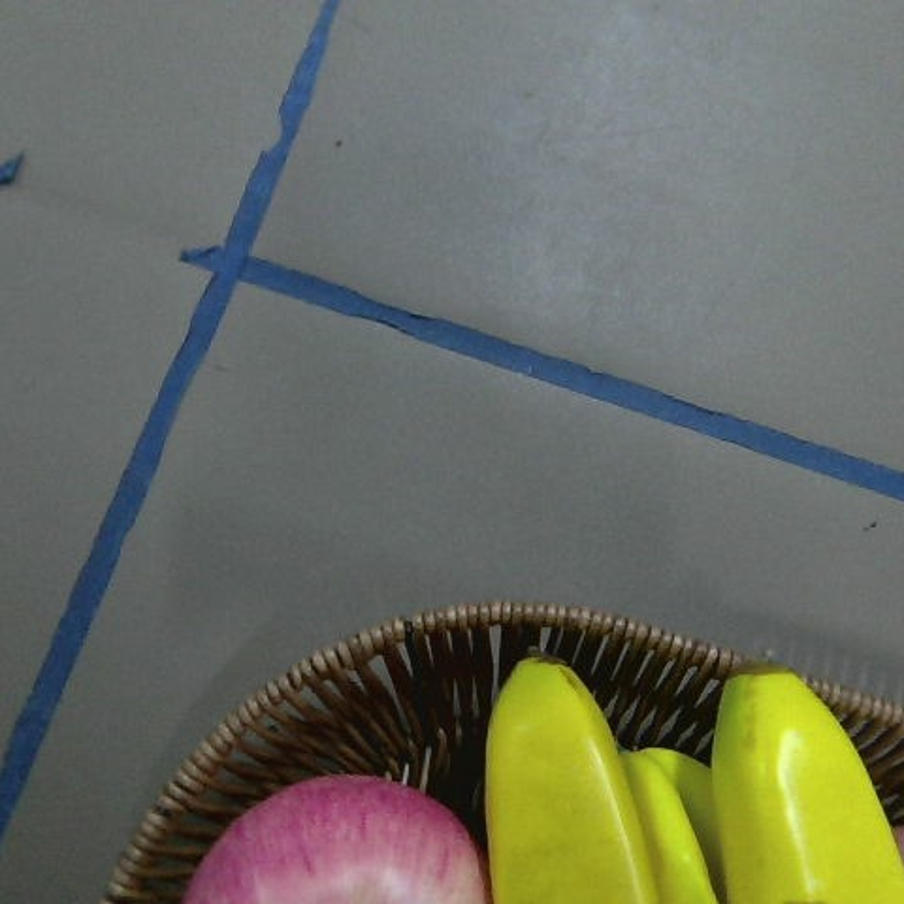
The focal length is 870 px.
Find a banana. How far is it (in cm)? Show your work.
Location: (562, 820)
Opposite edges: (486, 779), (626, 779)
Size in the image = 626 − 486 = 140 px
Physical size ≈ 3.3 cm
Depth = focal length × physical size / size in the image = 870 × 3.3 / 140 = 20.5 cm
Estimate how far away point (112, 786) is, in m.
0.270
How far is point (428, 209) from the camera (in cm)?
31.4
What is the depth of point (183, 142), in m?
0.315
